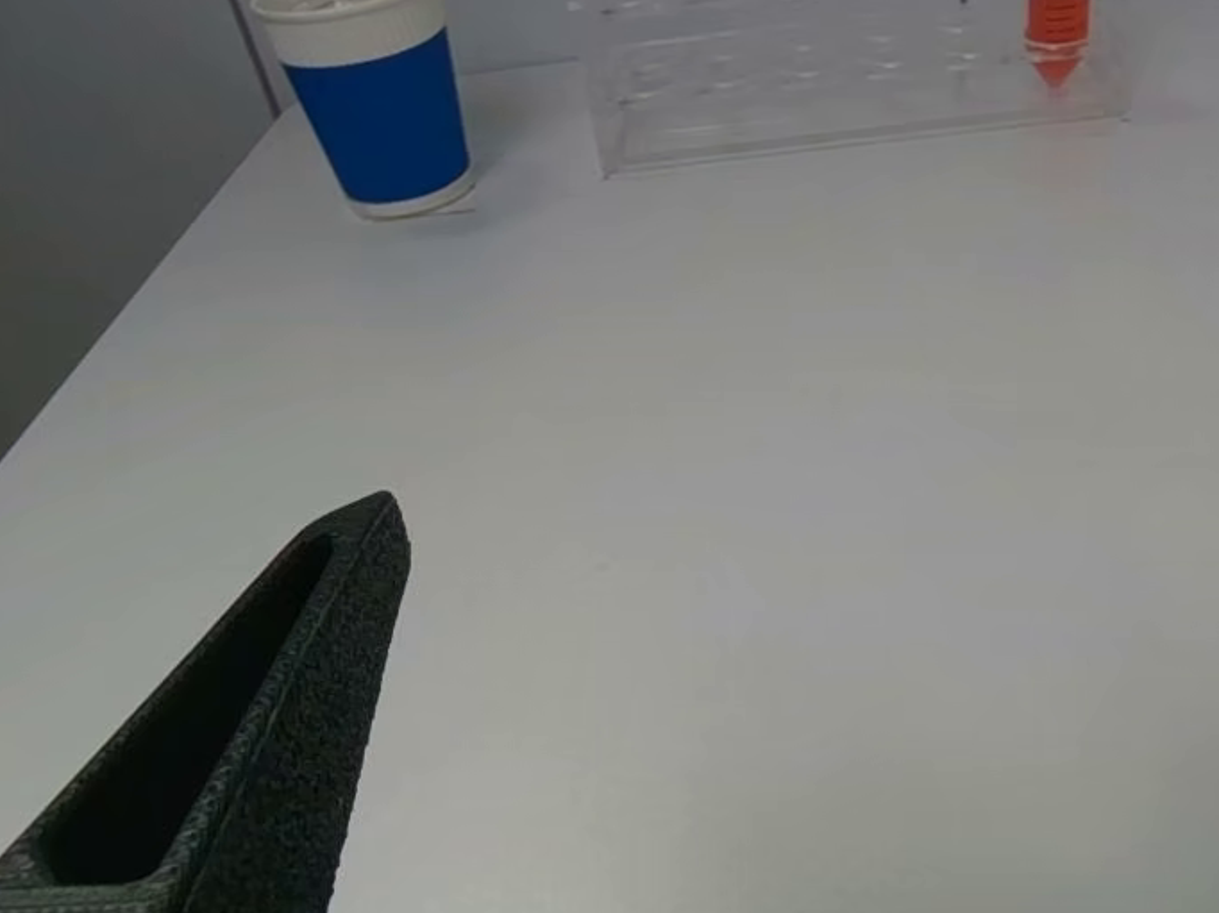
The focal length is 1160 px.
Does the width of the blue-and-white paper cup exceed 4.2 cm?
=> Yes
